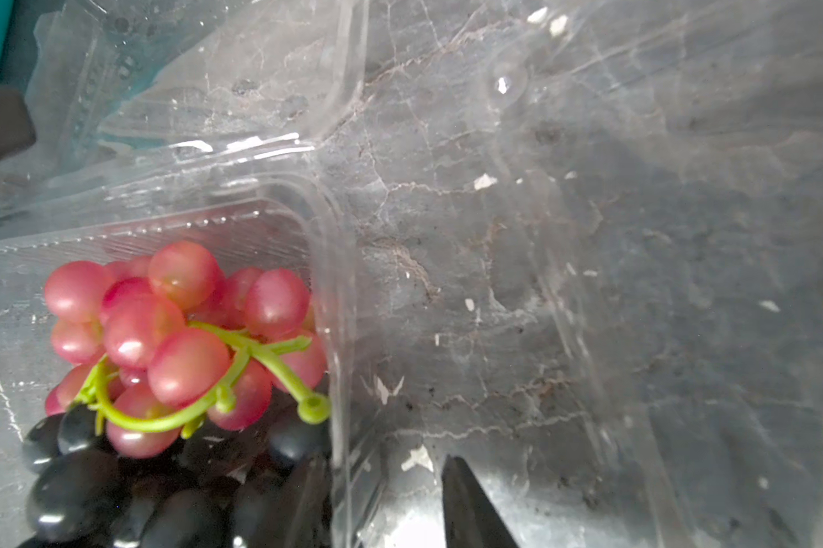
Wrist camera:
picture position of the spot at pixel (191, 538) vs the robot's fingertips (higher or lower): lower
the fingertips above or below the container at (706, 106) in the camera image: below
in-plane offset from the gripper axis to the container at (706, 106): right 89 millimeters, then up 78 millimeters
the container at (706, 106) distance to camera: 105 millimeters
